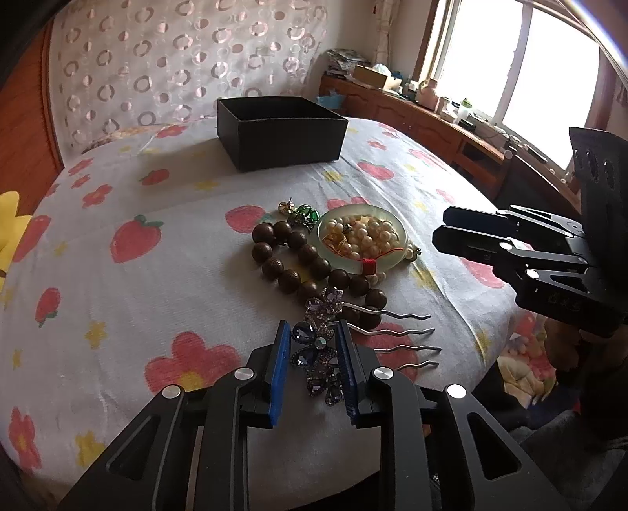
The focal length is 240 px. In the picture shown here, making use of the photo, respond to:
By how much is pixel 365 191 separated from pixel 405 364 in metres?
0.18

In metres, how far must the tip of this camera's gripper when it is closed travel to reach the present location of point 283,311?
0.02

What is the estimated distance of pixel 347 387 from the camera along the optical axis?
0.08 metres

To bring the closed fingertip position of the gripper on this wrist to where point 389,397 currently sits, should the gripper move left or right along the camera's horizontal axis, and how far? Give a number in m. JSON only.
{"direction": "right", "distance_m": 0.024}

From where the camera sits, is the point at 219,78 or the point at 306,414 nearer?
the point at 306,414

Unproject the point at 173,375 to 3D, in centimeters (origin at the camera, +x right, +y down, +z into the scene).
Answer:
(-7.2, 5.5, 10.0)

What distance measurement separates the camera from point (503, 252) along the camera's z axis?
10.0 cm

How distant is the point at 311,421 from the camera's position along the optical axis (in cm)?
10.0

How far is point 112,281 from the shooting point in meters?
0.12

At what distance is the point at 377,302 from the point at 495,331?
114 mm

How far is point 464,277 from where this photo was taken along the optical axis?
184 mm

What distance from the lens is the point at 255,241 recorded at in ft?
0.52

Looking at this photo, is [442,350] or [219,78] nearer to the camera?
[442,350]

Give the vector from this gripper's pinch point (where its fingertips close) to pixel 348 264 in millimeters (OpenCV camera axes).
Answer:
(23, -37, 24)

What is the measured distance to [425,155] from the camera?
0.38 meters

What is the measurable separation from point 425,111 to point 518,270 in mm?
1539

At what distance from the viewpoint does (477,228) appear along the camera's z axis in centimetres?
15.1

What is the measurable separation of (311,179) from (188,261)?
0.15 metres

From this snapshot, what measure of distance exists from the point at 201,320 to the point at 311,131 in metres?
0.21

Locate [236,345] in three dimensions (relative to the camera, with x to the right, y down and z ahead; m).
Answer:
(-0.041, 0.042, 0.119)

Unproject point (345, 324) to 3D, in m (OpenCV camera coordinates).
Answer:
(0.015, 0.027, 0.111)

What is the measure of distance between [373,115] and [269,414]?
1.89 meters

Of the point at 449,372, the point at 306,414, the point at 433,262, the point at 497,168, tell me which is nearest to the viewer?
the point at 306,414

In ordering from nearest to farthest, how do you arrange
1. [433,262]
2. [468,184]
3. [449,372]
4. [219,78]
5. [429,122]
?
[449,372]
[433,262]
[468,184]
[429,122]
[219,78]

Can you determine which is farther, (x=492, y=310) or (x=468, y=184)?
(x=468, y=184)

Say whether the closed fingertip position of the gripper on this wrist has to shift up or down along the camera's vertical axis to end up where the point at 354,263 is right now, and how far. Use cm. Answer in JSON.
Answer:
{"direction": "up", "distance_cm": 3.7}

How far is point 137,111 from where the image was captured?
1.21 m
